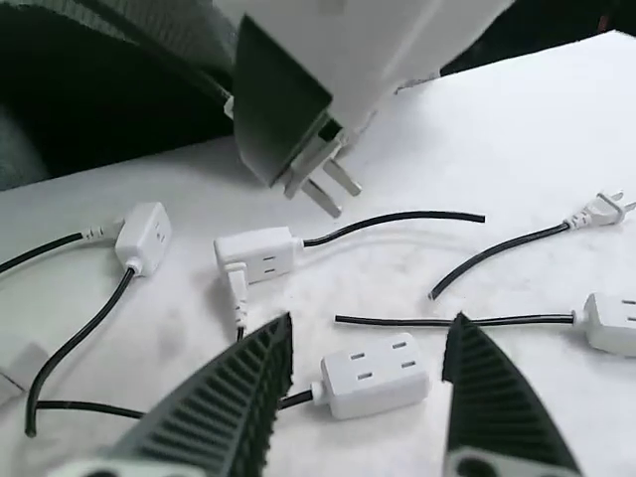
<question>distance from camera to the white socket block located at (375,373) (cm)? Digits only.</question>
<answer>20.2</answer>
<question>Need the white socket block located at (375,373)'s length. [cm] Digits only.</question>
<answer>5.2</answer>
